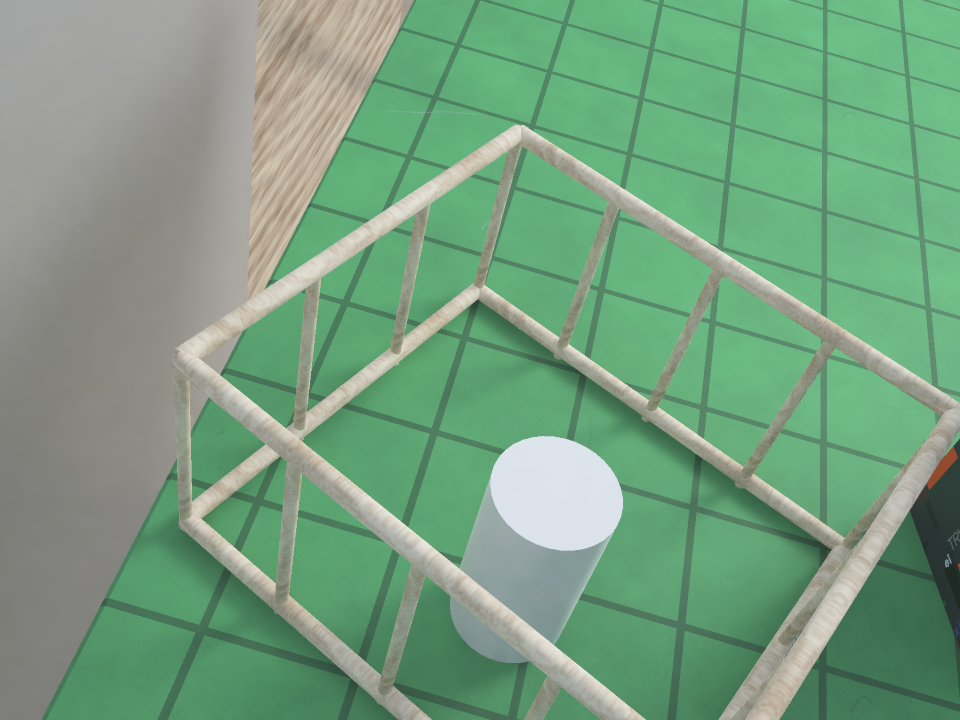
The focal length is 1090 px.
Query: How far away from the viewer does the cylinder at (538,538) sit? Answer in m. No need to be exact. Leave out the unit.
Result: 0.32
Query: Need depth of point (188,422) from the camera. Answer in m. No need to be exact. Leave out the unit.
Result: 0.34
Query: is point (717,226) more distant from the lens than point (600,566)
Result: yes
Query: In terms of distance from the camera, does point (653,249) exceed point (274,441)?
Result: yes
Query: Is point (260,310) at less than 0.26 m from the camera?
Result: no
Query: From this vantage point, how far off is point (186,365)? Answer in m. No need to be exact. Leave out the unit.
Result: 0.32
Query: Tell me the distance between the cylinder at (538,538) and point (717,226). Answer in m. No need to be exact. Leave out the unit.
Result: 0.28
